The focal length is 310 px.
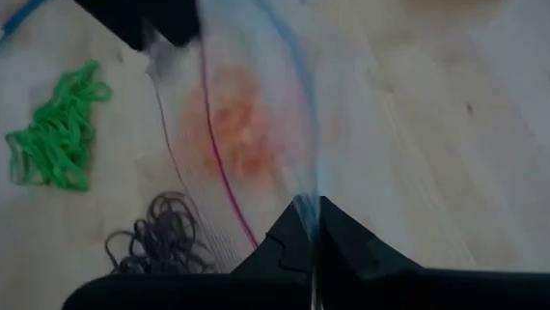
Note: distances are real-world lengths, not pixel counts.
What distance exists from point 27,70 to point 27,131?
121 mm

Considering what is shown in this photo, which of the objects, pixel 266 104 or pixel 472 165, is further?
pixel 266 104

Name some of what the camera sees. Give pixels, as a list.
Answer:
- clear zip bag (256, 105)

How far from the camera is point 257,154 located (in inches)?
11.36

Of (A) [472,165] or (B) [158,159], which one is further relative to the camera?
(B) [158,159]

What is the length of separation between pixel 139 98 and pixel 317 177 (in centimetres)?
21.1

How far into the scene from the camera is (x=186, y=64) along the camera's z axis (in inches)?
13.38

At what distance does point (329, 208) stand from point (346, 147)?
7.59 inches

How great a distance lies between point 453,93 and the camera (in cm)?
27.1

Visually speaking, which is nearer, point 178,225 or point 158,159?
point 178,225

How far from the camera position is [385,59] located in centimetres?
29.5

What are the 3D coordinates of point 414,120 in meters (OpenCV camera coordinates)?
(0.122, -0.030, 0.271)

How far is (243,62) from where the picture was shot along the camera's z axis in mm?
326

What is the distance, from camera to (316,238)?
80 mm

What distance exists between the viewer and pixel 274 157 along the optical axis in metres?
0.284

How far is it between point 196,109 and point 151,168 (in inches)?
2.88

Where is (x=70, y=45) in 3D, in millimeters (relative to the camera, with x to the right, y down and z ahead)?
(-251, -134, 385)

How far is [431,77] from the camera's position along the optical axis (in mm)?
280
